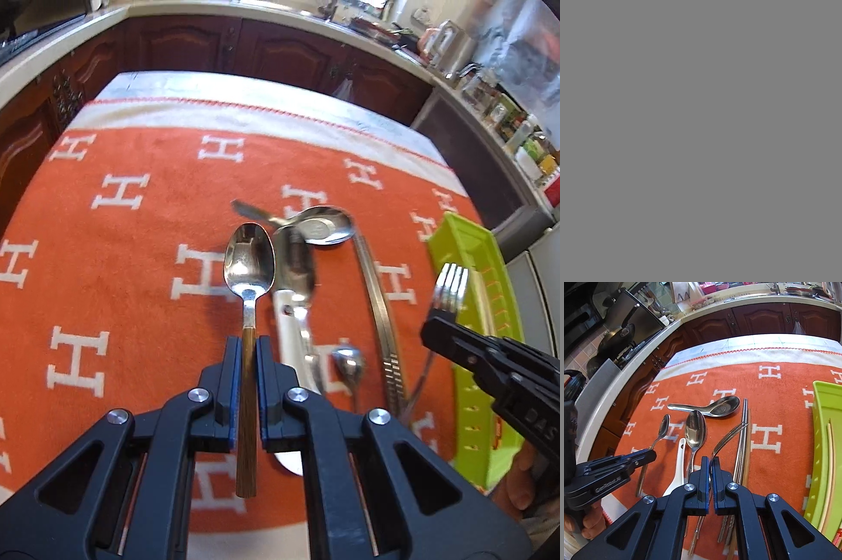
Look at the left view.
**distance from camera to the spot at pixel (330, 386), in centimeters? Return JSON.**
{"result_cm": 18.1}

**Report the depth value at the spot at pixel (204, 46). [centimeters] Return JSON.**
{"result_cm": 54.7}

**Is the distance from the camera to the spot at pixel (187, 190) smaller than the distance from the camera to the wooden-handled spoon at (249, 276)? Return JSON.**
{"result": false}

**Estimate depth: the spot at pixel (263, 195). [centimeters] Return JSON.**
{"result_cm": 23.8}

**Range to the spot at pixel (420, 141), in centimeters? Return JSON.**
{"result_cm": 46.2}

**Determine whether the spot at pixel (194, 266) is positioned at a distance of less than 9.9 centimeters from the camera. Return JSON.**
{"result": false}

